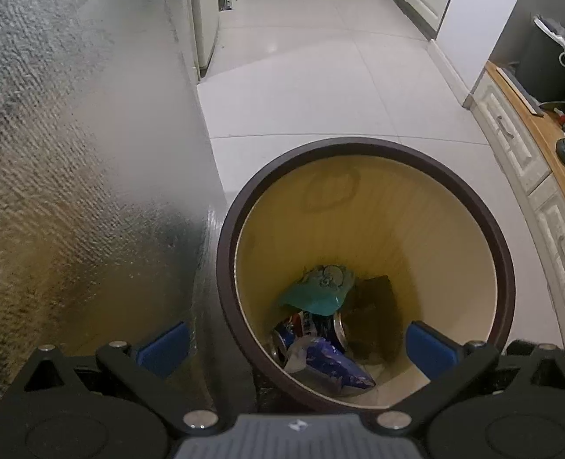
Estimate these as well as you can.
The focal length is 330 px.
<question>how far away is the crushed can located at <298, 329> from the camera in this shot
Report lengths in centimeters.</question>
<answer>roughly 42.4 cm</answer>
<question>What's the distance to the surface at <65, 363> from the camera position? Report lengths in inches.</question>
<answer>roughly 2.9 in</answer>
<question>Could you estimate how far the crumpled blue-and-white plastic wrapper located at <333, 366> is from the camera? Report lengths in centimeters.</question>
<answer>roughly 34.3 cm</answer>
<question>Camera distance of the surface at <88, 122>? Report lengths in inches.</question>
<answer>roughly 6.3 in</answer>
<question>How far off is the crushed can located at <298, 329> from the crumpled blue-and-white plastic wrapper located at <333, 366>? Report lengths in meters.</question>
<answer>roughly 0.091 m</answer>
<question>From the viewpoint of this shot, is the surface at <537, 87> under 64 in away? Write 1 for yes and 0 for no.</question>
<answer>1</answer>
